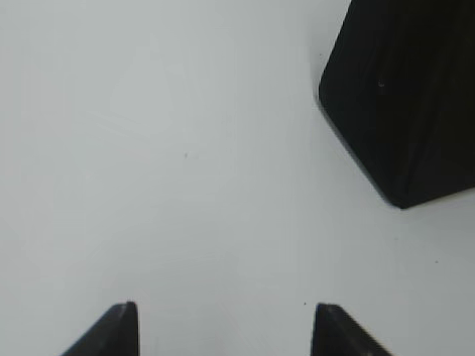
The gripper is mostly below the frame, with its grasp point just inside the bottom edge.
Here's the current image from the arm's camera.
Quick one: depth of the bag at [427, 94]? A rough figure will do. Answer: 33 cm
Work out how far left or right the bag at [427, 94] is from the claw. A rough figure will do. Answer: 13 cm to the right
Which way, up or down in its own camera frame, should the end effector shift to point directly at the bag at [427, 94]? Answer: up
